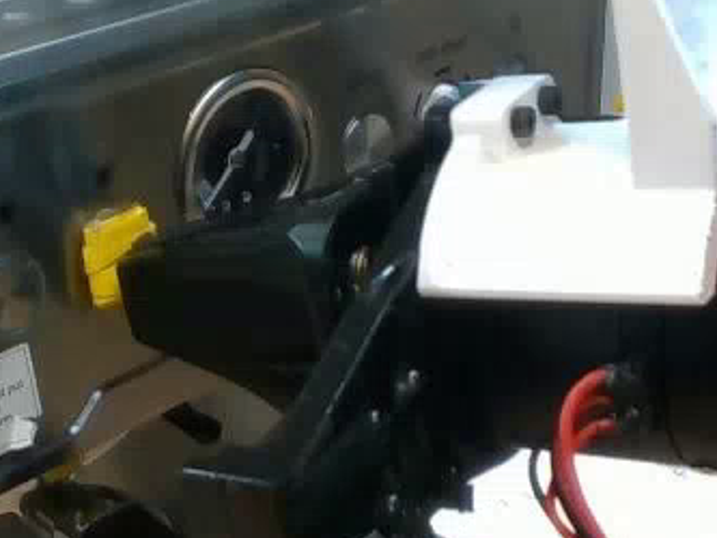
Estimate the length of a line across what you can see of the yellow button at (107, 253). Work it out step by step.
Real span ≈ 2.2 cm
Edges: (89, 295), (128, 207)
Apparent span = √((128 − 89)² + (295 − 207)²) = 96 px
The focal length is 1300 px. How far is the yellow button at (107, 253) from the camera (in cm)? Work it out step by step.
Distance = focal length × real span ÷ apparent span = 1300 × 2.2 ÷ 96 = 29.8 cm
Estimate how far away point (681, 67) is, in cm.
20.2
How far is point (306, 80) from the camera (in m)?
0.332
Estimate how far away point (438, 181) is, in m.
0.229
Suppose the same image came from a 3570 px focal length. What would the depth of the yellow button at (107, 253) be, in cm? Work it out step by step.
Distance = focal length × real span ÷ apparent span = 3570 × 2.2 ÷ 96 = 81.8 cm
